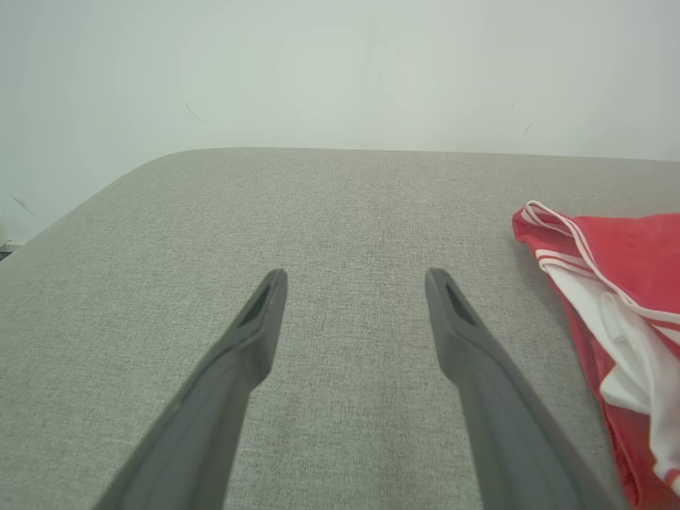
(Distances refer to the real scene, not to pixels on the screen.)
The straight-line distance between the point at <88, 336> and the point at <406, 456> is 216 millimetres.
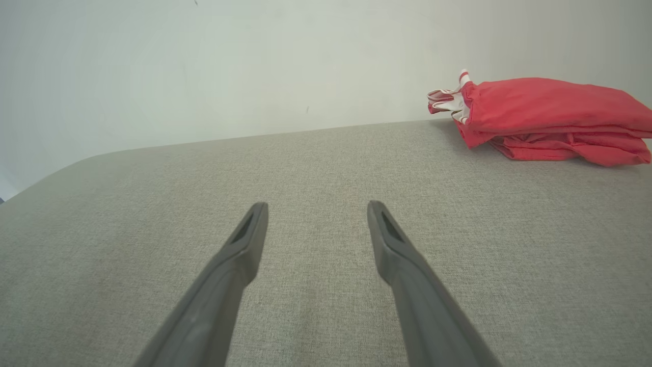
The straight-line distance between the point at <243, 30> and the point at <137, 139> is 434 millimetres.
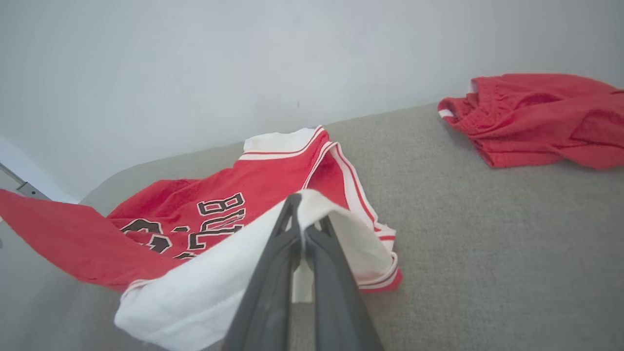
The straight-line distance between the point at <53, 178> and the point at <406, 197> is 1312 millimetres.
